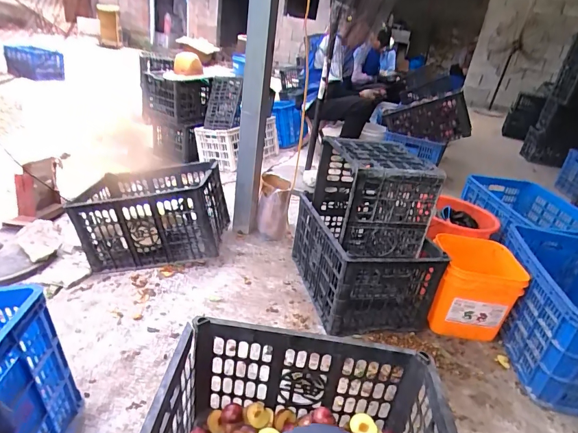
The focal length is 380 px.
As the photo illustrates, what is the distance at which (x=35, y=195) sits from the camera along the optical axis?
161.1 cm

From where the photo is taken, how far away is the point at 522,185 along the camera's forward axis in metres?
1.794

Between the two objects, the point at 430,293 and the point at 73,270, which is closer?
the point at 430,293

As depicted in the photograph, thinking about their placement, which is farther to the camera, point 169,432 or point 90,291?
point 90,291

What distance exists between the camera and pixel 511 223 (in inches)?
54.57

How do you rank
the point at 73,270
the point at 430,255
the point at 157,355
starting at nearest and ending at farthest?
the point at 157,355 → the point at 430,255 → the point at 73,270

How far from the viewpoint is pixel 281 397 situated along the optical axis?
2.777 ft

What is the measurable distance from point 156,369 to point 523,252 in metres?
1.153

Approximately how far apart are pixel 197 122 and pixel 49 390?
7.046ft

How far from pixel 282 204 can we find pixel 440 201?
0.680m

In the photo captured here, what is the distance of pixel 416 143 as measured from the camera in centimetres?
233.8

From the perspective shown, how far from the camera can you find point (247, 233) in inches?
65.43

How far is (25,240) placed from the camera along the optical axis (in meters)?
1.458

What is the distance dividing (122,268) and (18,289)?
0.661 m

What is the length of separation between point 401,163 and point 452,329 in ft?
1.827

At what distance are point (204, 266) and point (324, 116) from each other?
5.858 ft

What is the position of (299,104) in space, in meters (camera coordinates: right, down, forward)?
(0.079, -0.801, 2.740)

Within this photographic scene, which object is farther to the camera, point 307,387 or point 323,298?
point 323,298

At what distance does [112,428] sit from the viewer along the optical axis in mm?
831

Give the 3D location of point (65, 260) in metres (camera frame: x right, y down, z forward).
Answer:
(-0.878, 0.171, 1.506)

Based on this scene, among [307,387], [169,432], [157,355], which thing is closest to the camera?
[169,432]

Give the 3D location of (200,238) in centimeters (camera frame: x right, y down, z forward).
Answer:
(-32.1, 7.8, 139.4)

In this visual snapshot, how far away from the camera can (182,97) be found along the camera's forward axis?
2585mm
